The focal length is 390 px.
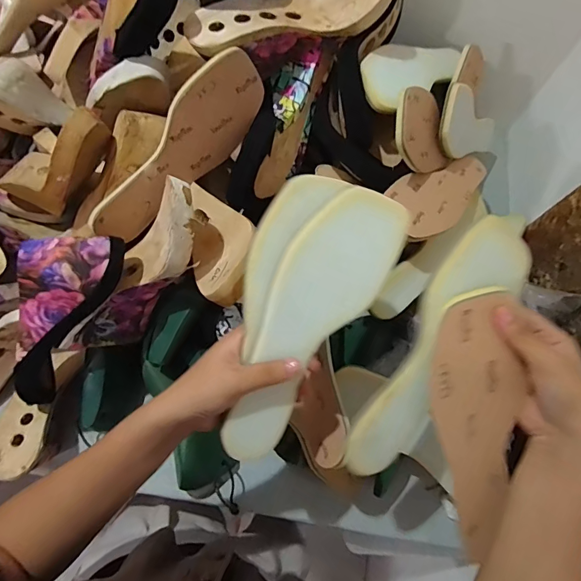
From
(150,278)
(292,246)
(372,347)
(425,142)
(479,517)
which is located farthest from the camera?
(372,347)

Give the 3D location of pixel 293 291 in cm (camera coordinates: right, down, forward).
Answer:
(0.2, 0.1, 31.3)

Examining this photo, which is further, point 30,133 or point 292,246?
point 30,133

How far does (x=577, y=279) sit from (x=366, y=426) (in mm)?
330

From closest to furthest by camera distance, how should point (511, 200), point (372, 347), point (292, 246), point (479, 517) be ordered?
point (292, 246)
point (479, 517)
point (372, 347)
point (511, 200)

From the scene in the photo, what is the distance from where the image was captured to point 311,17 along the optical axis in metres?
0.441

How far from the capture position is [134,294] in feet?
1.410

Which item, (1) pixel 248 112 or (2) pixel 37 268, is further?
(1) pixel 248 112

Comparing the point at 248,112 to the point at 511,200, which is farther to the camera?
the point at 511,200

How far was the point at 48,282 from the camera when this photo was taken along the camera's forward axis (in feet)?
1.244

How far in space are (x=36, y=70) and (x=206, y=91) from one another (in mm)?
327

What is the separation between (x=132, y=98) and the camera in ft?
1.401

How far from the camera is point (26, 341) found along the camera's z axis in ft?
1.376

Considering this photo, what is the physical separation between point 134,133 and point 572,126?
56.7 cm

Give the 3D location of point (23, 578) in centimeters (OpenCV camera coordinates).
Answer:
(-20.1, 21.7, 29.8)

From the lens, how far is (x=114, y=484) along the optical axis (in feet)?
1.037

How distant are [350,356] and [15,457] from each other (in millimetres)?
426

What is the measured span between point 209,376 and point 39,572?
0.201 meters

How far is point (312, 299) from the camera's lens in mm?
318

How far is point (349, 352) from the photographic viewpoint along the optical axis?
1.828 feet

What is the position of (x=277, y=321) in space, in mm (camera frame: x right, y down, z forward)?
(-11, 25, 313)

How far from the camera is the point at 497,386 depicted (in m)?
0.330

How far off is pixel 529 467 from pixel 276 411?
20.6cm
